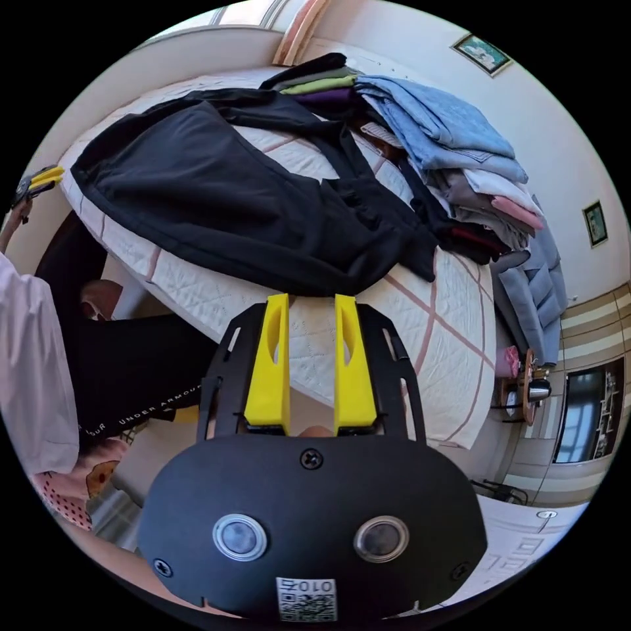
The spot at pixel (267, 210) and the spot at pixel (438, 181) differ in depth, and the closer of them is the spot at pixel (267, 210).
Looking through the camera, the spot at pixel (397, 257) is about 21.4cm away.
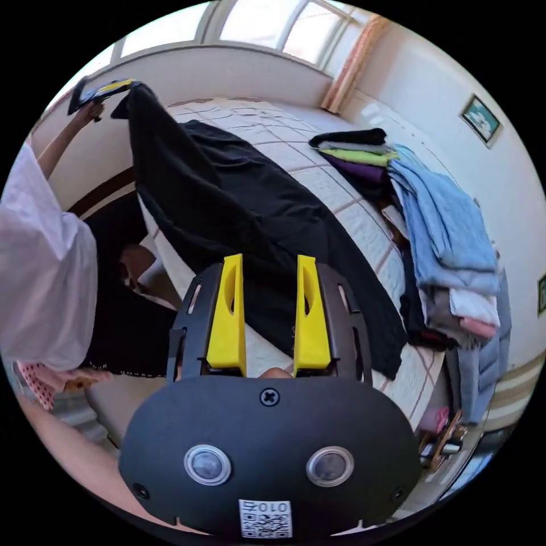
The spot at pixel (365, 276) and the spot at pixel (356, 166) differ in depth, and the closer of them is the spot at pixel (365, 276).
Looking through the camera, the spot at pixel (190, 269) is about 25.2cm away.
